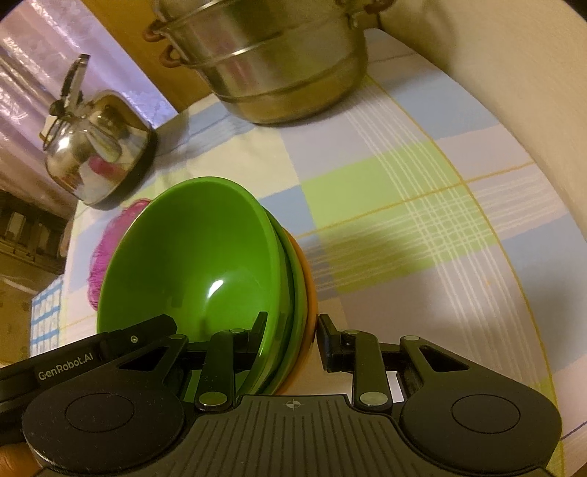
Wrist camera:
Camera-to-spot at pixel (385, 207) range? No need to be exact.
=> 27cm.
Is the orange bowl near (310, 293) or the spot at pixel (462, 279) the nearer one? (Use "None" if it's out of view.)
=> The orange bowl near (310, 293).
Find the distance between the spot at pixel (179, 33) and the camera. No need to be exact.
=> 24cm.
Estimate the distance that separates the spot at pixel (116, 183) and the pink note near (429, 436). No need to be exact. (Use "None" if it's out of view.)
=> None
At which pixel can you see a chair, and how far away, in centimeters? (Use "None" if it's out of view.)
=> None
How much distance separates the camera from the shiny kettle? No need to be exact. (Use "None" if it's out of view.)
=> 33cm.
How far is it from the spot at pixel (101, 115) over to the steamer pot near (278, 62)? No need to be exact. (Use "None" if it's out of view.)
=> 33cm.
